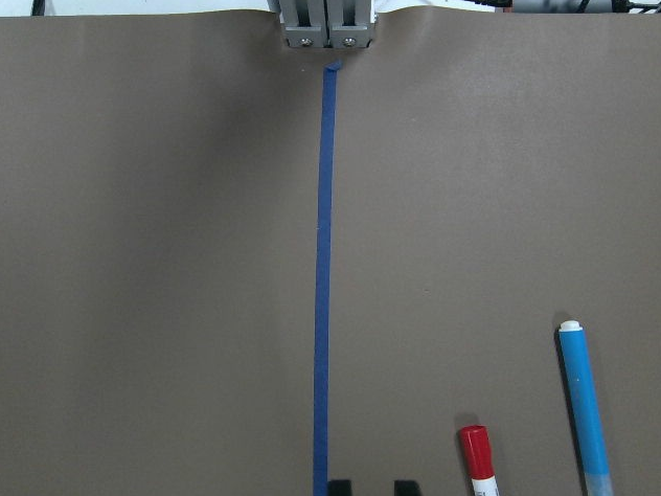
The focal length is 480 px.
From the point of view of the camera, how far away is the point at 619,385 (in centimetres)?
32.8

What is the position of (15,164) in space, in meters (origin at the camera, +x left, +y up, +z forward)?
(0.243, 0.064, 0.371)

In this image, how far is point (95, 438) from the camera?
339 mm

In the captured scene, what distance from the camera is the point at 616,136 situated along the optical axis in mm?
351

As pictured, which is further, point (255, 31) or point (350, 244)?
point (255, 31)

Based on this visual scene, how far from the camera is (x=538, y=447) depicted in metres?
0.325

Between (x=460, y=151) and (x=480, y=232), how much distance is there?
0.062 meters

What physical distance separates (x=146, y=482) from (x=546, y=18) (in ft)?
1.468

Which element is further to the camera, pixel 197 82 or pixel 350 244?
pixel 197 82

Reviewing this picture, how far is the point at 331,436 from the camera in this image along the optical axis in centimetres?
33.2

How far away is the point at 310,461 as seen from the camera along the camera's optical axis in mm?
330

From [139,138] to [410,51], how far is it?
21.7 centimetres

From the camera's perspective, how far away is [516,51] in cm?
36.4

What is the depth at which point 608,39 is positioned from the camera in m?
0.362

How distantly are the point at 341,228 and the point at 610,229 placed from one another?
7.53 inches

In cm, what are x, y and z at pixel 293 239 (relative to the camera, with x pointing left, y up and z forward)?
(2.7, 0.7, 35.2)

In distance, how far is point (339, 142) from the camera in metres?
0.361

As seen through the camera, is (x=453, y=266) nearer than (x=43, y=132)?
Yes

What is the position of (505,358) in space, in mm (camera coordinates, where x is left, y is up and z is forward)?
(-121, -76, 334)

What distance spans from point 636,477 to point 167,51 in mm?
455

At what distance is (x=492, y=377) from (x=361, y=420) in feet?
0.310
